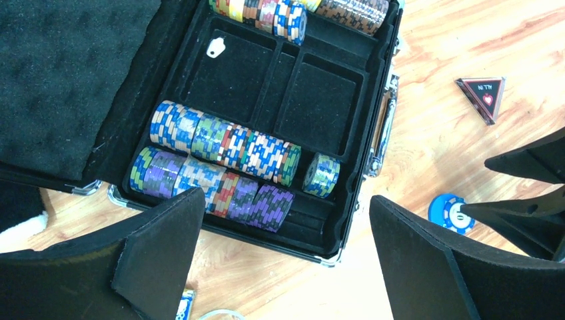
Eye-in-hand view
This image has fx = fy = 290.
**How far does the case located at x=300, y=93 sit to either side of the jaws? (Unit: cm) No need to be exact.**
Should be 1cm right.

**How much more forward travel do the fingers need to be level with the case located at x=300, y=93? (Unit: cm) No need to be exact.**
That'd be 17cm.

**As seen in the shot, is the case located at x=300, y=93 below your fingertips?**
No.

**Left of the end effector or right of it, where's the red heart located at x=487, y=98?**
The answer is right.

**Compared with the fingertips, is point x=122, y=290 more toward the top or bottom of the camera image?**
Point x=122, y=290 is nearer the bottom of the camera image than the fingertips.

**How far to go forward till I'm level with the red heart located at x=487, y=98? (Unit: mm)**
The red heart located at x=487, y=98: 213mm.

